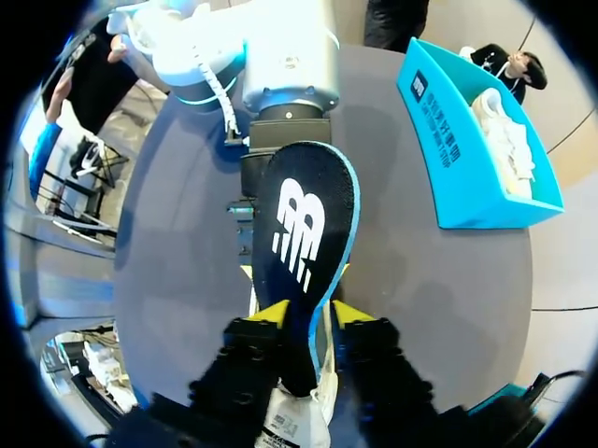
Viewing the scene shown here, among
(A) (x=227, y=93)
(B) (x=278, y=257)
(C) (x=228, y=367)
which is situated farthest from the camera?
(A) (x=227, y=93)

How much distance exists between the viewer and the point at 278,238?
116mm

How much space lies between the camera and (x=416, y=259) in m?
0.26

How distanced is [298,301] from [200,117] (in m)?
0.45

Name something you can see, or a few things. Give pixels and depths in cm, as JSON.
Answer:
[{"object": "dark insole", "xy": [303, 234], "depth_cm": 10.0}]

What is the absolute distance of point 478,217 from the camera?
19.4 cm

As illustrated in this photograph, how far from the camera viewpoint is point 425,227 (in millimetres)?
266

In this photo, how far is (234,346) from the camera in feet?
0.23

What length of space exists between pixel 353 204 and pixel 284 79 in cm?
12.8

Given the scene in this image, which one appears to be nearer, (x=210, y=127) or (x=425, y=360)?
(x=425, y=360)

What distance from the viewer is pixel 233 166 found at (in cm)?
30.1

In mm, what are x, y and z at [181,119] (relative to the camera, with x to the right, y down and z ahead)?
(-314, -266, 344)

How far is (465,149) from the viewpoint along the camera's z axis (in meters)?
0.18

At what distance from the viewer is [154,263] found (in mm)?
265

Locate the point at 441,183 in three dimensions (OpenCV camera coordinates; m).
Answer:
(0.202, -0.072, 0.252)

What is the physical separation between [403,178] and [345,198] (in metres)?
0.26

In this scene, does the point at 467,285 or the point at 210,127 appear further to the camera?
the point at 210,127

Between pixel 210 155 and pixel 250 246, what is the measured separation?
8.85 inches
